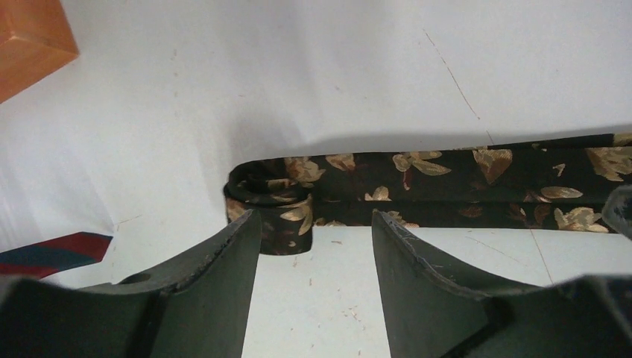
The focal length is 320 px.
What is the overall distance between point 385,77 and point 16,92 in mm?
323

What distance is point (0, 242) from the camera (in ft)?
1.022

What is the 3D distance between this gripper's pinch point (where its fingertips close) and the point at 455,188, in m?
0.095

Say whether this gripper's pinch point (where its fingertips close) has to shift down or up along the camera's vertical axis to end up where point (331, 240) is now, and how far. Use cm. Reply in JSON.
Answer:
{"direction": "down", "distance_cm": 2.6}

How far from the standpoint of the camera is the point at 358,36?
209mm

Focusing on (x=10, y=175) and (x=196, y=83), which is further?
(x=10, y=175)

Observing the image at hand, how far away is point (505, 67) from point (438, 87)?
39mm

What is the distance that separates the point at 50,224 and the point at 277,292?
0.227m

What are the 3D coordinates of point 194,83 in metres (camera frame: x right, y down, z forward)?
(-0.095, -0.073, 0.243)

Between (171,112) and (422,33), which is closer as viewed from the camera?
(422,33)

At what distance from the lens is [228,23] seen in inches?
9.10

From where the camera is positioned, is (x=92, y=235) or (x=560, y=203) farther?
(x=92, y=235)

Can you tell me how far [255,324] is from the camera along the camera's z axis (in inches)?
9.90

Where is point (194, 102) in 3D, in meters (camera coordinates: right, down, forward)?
(-0.095, -0.059, 0.244)

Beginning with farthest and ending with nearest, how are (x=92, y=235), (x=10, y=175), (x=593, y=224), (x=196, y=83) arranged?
(x=10, y=175) → (x=92, y=235) → (x=196, y=83) → (x=593, y=224)

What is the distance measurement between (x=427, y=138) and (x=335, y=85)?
70 millimetres

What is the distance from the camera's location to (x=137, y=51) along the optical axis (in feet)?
0.828

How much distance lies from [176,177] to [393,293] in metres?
0.208

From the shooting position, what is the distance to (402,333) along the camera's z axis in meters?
0.094

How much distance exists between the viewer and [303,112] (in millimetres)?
224

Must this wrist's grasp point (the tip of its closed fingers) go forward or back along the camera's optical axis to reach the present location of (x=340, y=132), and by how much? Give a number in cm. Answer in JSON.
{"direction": "forward", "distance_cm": 7.0}

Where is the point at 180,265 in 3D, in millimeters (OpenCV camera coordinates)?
(-36, 23, 84)

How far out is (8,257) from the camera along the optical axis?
221 millimetres

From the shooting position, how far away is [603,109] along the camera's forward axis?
18.0 cm

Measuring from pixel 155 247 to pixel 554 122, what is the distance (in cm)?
30.1

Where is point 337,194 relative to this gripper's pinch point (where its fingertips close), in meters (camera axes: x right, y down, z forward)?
(0.015, -0.008, 0.061)

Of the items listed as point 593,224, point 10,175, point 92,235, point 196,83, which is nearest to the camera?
point 593,224
